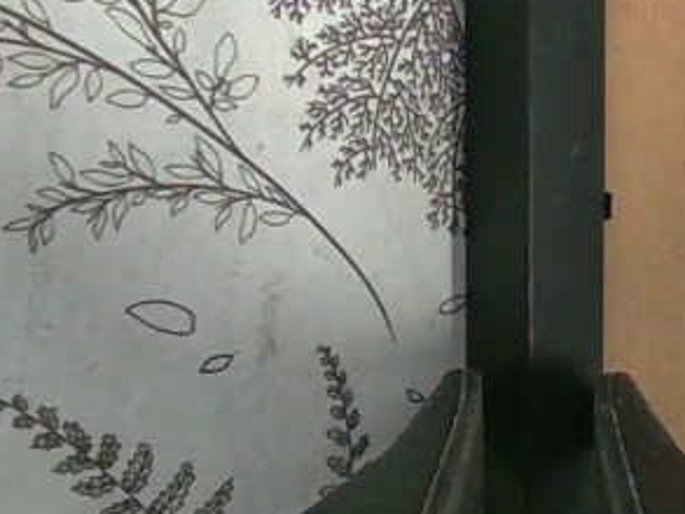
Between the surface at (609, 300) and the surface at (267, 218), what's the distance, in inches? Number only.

2.2

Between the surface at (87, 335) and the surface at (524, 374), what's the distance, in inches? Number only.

2.3

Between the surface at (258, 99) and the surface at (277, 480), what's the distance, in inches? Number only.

2.0

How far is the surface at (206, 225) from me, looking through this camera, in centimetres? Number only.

13.2

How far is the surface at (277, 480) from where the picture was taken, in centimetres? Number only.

13.9

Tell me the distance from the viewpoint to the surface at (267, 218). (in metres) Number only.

0.136

